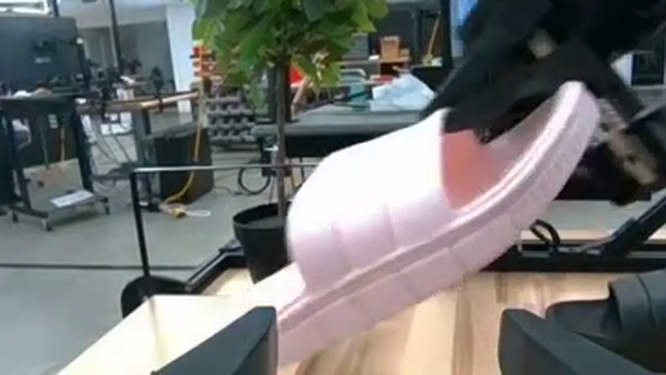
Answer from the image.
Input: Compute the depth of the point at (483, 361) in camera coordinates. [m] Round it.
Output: That's 0.49 m.
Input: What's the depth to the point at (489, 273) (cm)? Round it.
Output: I'd say 73 cm.
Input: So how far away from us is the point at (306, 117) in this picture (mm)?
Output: That's 1272 mm.
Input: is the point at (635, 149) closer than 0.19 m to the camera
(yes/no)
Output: no
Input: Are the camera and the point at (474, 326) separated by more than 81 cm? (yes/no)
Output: no
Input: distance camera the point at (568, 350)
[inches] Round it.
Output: It's roughly 3 in from the lens.
